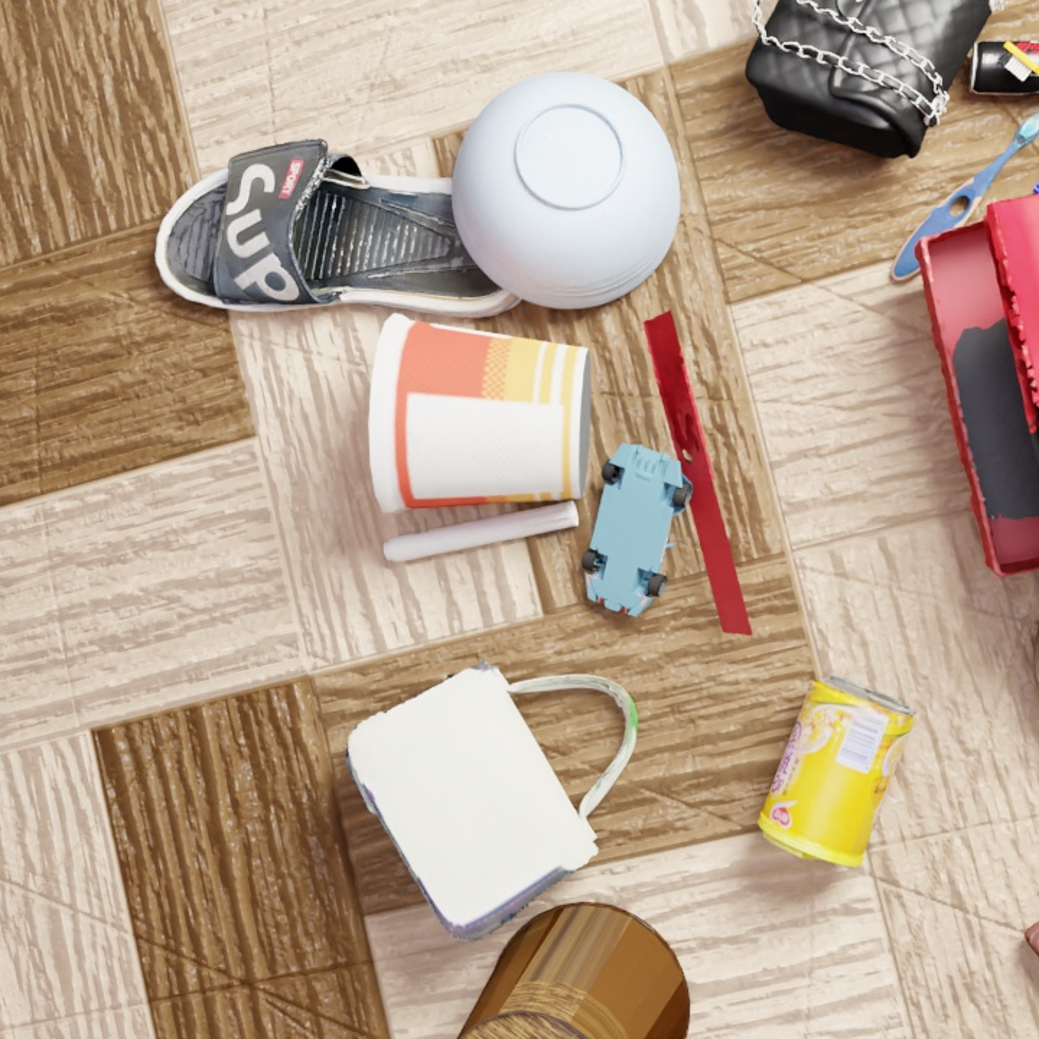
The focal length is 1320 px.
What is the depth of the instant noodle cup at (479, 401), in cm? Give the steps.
Edges: (369, 413), (591, 413)
Real size parallel to the image plane ≈ 13.9 cm
Apparent size = 591 - 369 = 222 px
Distance from the camera = focal length · real size / apparent size = 1320 · 13.9 / 222 = 82.6 cm
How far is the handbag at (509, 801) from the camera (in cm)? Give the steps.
Edges: (393, 845), (630, 695)
Real size parallel to the image plane ≈ 18.0 cm
Apparent size = √((630 - 393)² + (845 - 695)²) = 280 px
Distance from the camera = focal length · real size / apparent size = 1320 · 18.0 / 280 = 84.9 cm
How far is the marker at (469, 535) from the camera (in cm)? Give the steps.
Edges: (383, 553), (578, 513)
Real size parallel to the image plane ≈ 13.1 cm
Apparent size = √((578 - 383)² + (553 - 513)²) = 199 px
Distance from the camera = focal length · real size / apparent size = 1320 · 13.1 / 199 = 86.9 cm
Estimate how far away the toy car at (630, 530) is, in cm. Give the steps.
Edges: (657, 451), (610, 611)
Real size parallel to the image plane ≈ 10.7 cm
Apparent size = √((657 - 610)² + (611 - 451)²) = 167 px
Distance from the camera = focal length · real size / apparent size = 1320 · 10.7 / 167 = 84.6 cm
